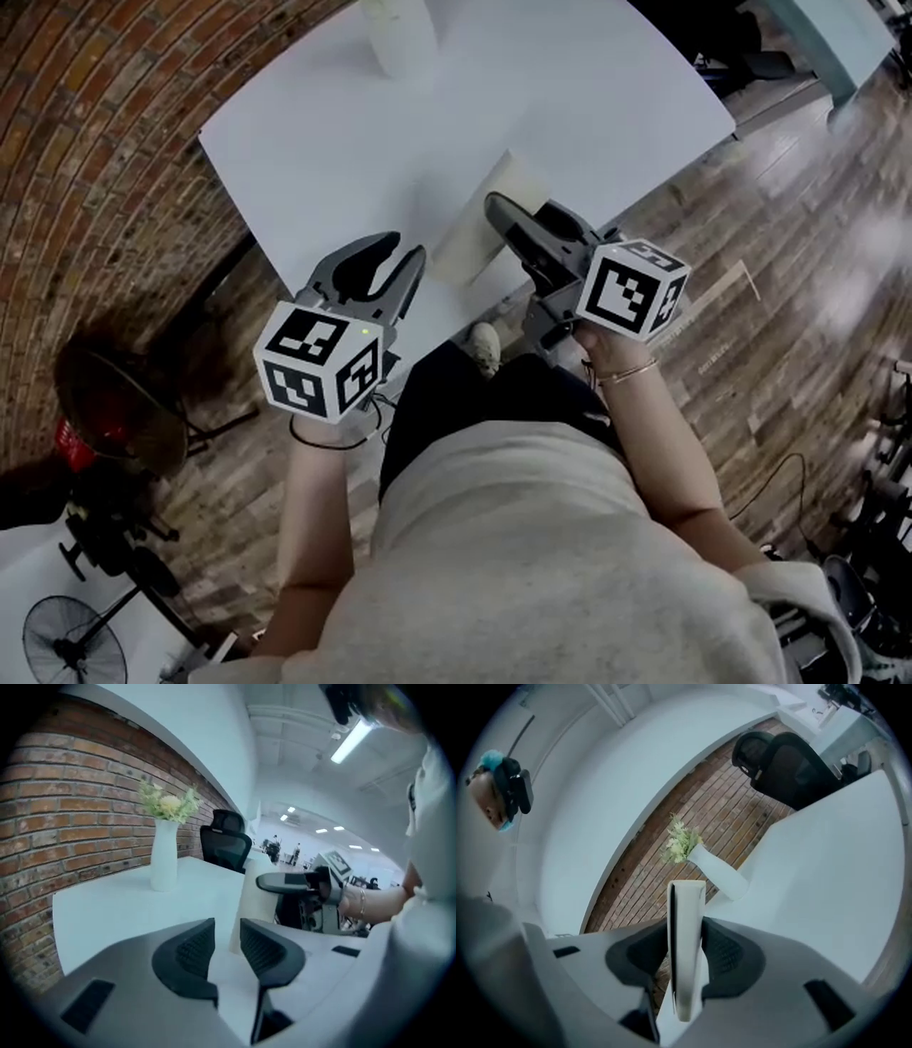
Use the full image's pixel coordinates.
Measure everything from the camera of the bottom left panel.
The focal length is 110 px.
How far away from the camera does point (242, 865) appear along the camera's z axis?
866 mm

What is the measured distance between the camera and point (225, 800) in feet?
4.741

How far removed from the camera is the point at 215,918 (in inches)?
11.58

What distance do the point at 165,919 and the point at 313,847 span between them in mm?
6331

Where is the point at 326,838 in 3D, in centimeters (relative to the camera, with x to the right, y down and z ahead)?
(496.8, -135.5, 428.0)

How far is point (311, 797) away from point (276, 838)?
9.963 feet

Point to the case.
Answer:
(246, 912)

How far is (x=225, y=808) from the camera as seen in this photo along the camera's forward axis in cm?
153.5

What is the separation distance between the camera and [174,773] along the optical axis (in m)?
0.543

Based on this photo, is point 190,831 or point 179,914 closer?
point 179,914

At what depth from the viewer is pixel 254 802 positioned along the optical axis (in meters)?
2.476

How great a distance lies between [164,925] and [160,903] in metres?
0.087

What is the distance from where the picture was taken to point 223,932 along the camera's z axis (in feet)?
0.836

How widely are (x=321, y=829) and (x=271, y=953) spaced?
6.405 m

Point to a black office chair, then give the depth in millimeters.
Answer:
[226,847], 847 millimeters

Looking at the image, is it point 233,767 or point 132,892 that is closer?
point 132,892

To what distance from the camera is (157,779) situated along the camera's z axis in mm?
461

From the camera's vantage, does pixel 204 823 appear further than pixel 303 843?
No

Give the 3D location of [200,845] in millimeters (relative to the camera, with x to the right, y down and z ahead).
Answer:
(-318, -222, 1189)

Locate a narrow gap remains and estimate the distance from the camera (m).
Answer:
[226,930], 0.263 m
